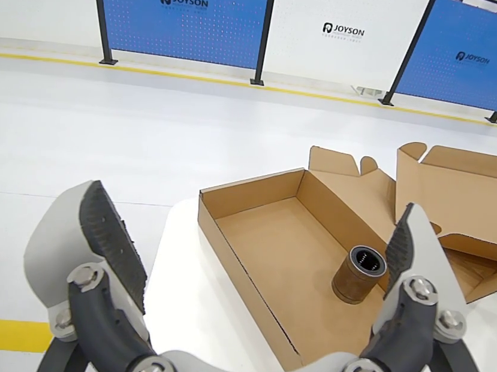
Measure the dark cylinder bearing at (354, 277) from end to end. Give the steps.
Actual size ~ 8.4 cm
Endpoints: (338, 298), (376, 251)
Size in pixels = sqrt((376 - 338)**2 + (298 - 251)**2) = 60 px
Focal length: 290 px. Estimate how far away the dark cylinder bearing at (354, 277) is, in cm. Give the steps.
Distance = focal length * actual size / size in pixels = 290 * 8.4 / 60 = 40.6 cm
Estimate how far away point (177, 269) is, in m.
0.390
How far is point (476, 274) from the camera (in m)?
0.489
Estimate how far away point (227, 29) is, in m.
2.464
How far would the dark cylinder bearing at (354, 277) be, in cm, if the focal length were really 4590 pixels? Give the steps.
Distance = focal length * actual size / size in pixels = 4590 * 8.4 / 60 = 642.6 cm
